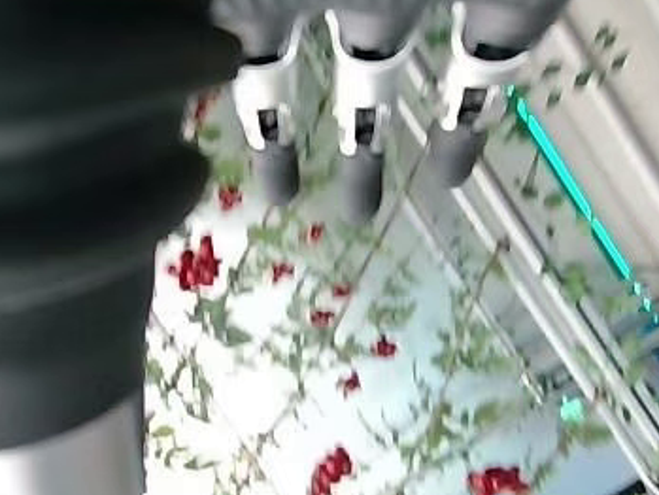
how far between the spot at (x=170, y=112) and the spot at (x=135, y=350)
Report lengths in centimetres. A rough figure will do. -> 3 cm.
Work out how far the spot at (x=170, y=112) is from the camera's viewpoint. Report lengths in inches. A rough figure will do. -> 3 in.
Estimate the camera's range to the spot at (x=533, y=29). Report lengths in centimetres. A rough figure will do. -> 12 cm.
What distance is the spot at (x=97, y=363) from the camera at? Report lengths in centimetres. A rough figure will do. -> 8 cm.
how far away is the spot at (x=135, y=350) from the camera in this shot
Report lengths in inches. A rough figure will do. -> 3 in.
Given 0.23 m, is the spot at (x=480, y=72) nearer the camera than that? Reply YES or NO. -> YES.
